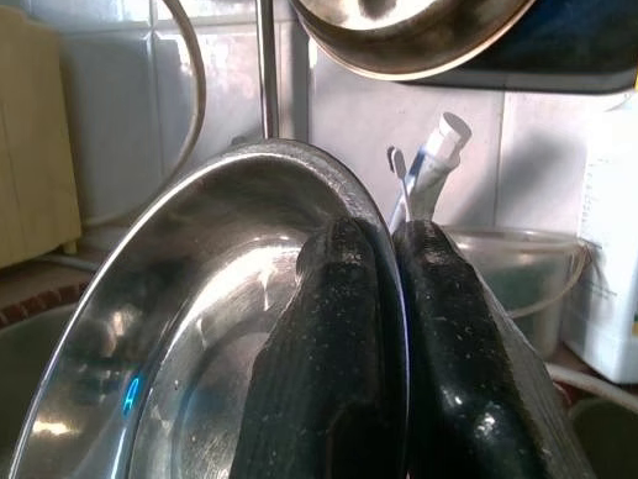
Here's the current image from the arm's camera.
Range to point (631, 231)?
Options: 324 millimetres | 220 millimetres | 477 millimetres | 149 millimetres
324 millimetres
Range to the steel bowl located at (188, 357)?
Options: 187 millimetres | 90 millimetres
187 millimetres
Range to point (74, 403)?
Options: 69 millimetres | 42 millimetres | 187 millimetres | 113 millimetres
187 millimetres
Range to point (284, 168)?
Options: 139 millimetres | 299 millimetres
139 millimetres
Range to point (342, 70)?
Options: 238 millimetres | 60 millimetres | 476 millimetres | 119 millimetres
476 millimetres
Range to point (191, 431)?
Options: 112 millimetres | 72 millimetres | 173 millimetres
173 millimetres
